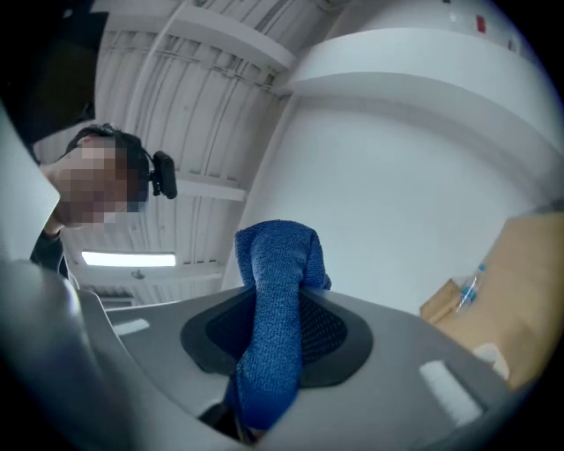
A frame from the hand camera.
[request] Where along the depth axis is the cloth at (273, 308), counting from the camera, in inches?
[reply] Around 3.2 inches.
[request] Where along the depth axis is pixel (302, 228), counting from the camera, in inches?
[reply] Around 4.4 inches.
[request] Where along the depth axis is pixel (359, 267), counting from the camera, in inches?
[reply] Around 28.0 inches.
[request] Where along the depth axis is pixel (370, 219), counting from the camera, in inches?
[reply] Around 26.5 inches.
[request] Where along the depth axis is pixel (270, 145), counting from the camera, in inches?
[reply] Around 49.7 inches.
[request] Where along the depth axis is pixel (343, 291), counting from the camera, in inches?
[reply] Around 30.5 inches.
